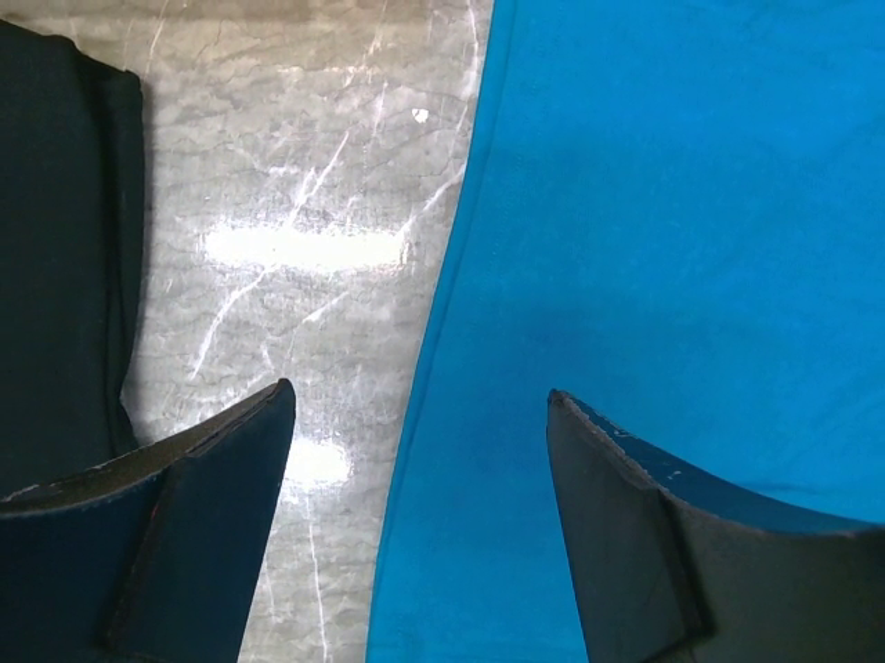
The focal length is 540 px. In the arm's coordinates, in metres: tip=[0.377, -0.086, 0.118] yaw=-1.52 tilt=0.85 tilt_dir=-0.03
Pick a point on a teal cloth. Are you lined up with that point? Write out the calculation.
Teal cloth: at (668, 241)
Spot straight below the gripper: (410, 366)
Error right in the image ≈ 0.120 m
Error up in the image ≈ 0.060 m
Image right, in the arm's axes = (cos(yaw), sin(yaw)) = (cos(-1.52), sin(-1.52)) = (0.051, -0.999)
Image up, in the arm's axes = (-sin(yaw), cos(yaw)) = (0.999, 0.051)
Move = error right × image right + error up × image up = 0.120 × (0.051, -0.999) + 0.060 × (0.999, 0.051) = (0.066, -0.117) m
Target = tip + move = (0.377, -0.086) + (0.066, -0.117) = (0.443, -0.203) m
Distance to move = √(0.066² + (-0.117)²) = 0.134 m
Lined up (within 0.02 m)? 0.134 ≥ 0.02, so no
